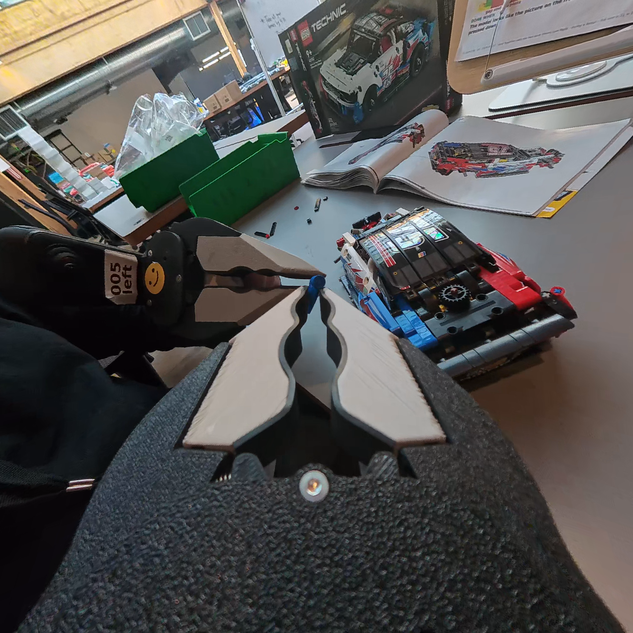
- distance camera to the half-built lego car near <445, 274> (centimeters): 21.7
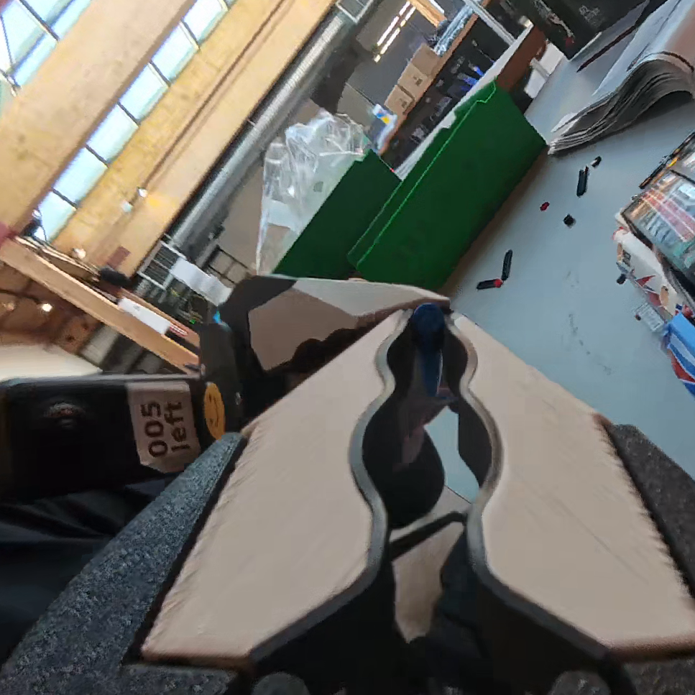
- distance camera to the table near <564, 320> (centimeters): 38.5
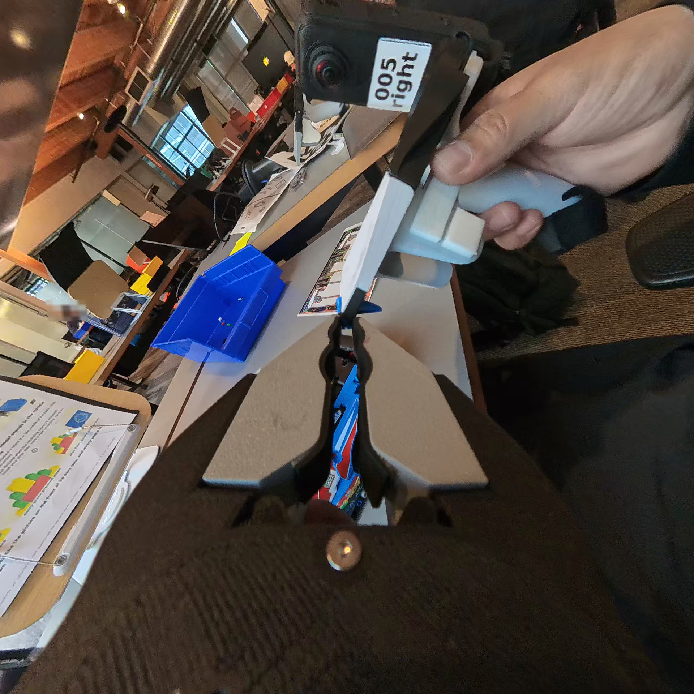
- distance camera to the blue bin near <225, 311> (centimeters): 77.5
